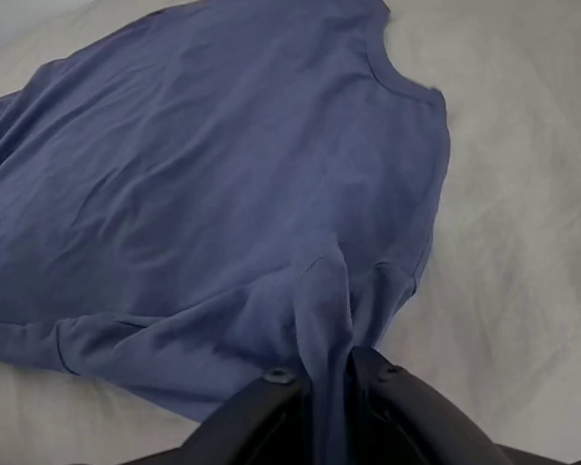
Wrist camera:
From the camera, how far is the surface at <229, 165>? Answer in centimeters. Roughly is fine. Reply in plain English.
The surface at <229, 165> sits 23 cm from the camera.
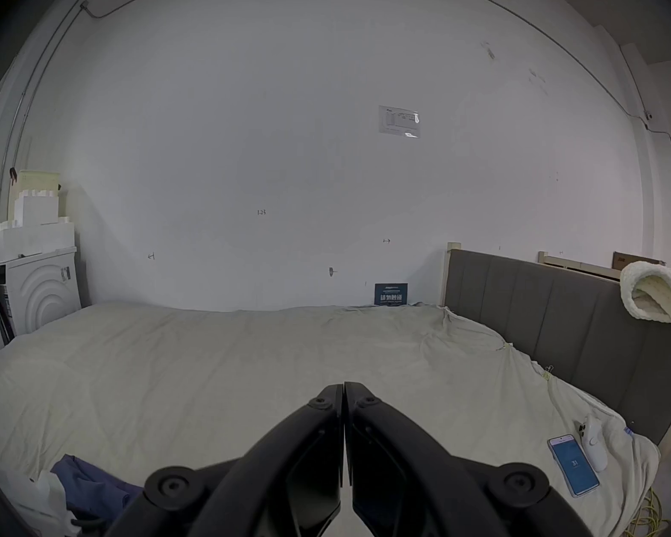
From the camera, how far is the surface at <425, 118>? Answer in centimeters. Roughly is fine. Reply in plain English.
The surface at <425, 118> sits 110 cm from the camera.
